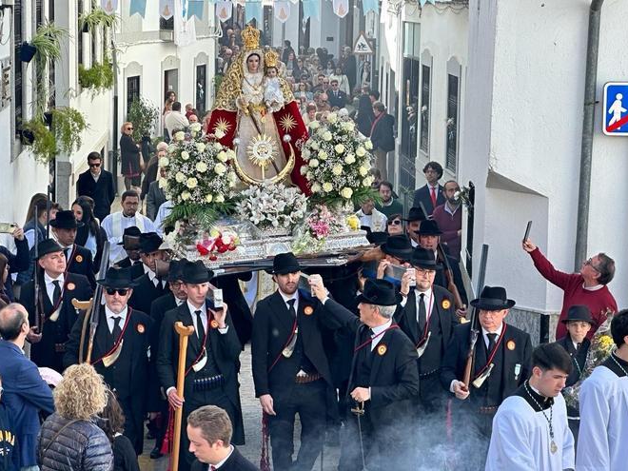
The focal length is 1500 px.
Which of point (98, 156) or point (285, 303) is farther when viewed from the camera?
point (98, 156)

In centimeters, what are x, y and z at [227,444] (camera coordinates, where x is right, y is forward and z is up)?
(-41, 714, -100)

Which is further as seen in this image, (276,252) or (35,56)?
(35,56)

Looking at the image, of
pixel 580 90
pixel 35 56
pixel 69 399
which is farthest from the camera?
pixel 35 56

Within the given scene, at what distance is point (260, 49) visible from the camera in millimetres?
13850

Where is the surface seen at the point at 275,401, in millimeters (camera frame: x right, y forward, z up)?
(-279, 10835, -1200)

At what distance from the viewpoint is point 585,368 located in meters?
10.6

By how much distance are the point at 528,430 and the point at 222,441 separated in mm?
1772

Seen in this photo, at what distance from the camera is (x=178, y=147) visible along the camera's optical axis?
13067 mm

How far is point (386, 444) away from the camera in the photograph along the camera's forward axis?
411 inches

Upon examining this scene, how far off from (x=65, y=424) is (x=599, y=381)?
10.7 feet

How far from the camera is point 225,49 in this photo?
37901 millimetres

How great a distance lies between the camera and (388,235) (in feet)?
44.5

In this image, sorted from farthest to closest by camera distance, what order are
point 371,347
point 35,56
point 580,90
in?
point 35,56 > point 580,90 > point 371,347

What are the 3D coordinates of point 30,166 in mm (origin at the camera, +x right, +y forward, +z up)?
(-3472, 18335, 840)

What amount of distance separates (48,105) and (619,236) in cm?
932

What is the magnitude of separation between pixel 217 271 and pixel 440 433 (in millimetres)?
2744

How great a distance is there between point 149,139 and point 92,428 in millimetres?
21386

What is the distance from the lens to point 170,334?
10.5 m

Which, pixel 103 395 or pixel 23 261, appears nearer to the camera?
pixel 103 395

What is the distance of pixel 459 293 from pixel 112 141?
56.4ft

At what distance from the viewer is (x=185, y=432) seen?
10568 millimetres

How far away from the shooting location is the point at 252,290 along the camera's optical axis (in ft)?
45.7
